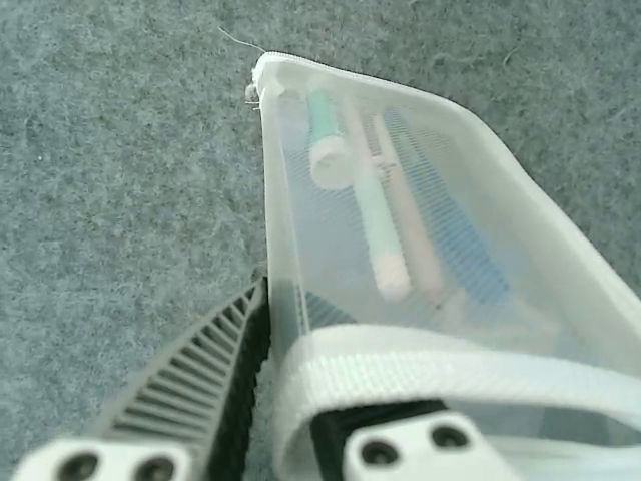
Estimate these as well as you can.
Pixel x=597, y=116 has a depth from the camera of 26.3 cm.
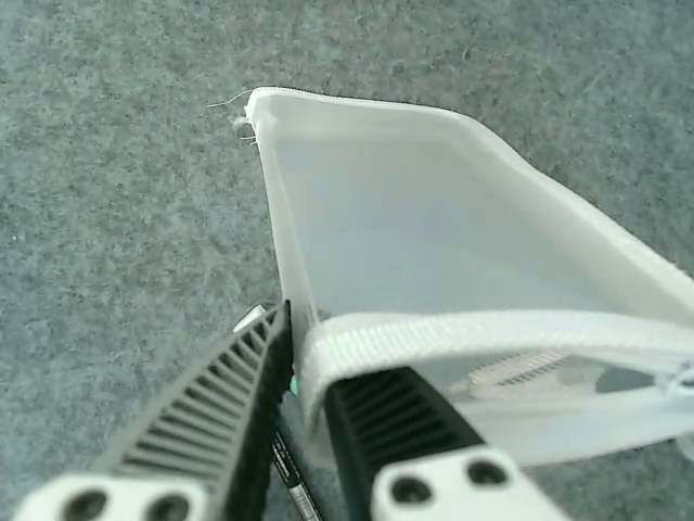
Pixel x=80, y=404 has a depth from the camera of 24.9 cm.
